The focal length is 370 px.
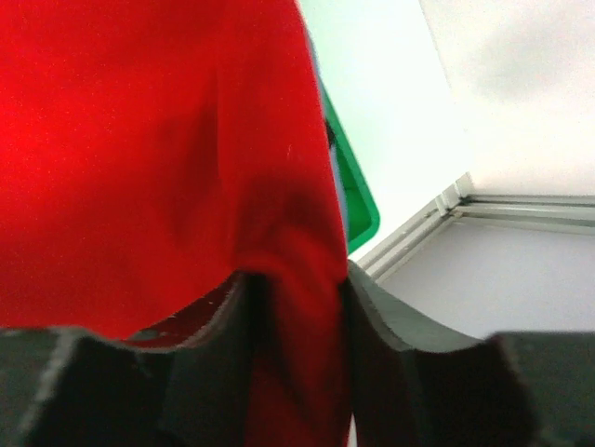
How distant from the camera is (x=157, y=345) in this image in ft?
0.218

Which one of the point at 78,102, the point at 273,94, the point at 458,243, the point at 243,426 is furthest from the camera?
the point at 458,243

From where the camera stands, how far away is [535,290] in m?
0.383

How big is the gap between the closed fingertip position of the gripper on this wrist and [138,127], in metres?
0.107

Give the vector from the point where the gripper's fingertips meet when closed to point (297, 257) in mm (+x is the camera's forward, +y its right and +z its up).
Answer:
(-28, 1, 5)

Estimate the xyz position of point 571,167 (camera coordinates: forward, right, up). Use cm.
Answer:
(40.1, 30.4, 6.1)

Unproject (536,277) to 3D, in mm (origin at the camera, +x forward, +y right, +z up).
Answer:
(393, 260, -60)

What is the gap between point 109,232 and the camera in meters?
0.178

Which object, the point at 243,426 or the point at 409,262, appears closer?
the point at 243,426

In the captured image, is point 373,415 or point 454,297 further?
point 454,297

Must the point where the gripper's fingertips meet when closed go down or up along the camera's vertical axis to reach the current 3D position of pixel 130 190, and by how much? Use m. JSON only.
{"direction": "up", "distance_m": 0.033}

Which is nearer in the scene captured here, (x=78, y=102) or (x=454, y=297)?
(x=78, y=102)

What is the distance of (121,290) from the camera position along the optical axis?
17.6 centimetres

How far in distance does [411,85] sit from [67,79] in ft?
1.235

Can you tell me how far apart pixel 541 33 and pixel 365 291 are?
382mm

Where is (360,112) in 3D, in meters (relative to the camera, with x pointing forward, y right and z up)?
(0.415, 0.069, 0.125)

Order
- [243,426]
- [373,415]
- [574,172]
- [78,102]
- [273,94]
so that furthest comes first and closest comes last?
[574,172], [78,102], [273,94], [243,426], [373,415]

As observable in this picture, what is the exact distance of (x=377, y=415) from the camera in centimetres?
7.7

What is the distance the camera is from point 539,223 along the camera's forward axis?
1.431ft

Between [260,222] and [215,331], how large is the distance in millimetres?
57

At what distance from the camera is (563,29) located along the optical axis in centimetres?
33.3

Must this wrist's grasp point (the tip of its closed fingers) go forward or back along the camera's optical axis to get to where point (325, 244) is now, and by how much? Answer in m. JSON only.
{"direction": "back", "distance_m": 0.026}

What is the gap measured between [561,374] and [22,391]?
4.8cm

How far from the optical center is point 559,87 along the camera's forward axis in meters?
0.364

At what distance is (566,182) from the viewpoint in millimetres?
414

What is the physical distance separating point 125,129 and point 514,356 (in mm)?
192

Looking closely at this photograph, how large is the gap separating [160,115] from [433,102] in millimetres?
381
